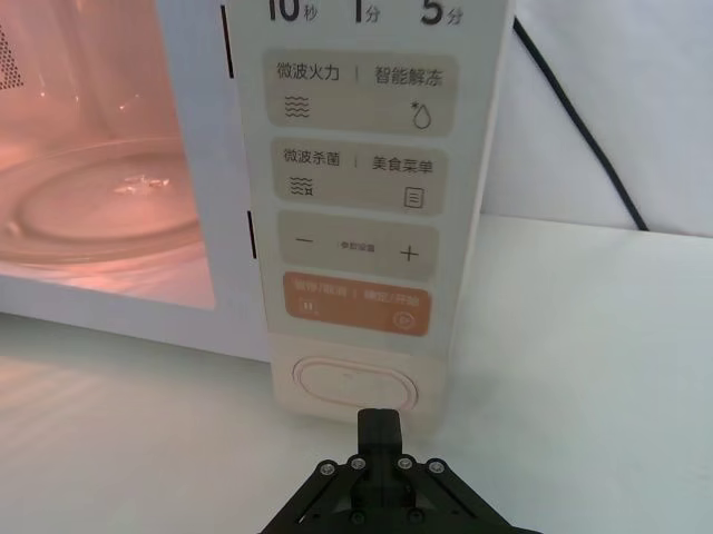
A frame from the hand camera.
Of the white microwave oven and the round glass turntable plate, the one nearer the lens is the white microwave oven.
